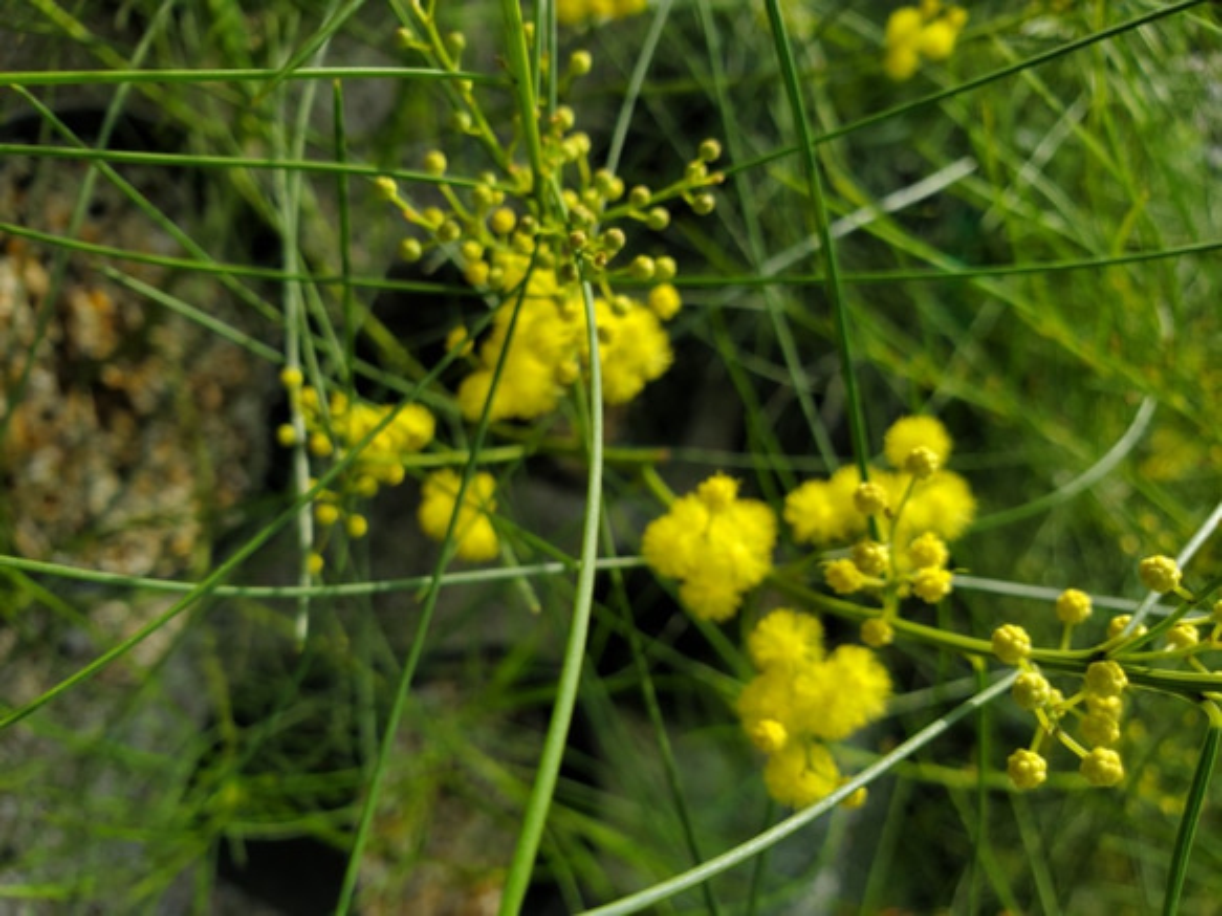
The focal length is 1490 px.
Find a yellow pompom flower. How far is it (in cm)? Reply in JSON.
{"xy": [713, 546], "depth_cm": 16.6}
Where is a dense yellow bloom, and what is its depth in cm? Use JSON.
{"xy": [560, 344], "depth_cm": 16.6}
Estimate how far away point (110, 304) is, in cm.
24.8
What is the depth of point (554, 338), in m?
0.17
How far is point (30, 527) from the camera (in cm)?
23.7
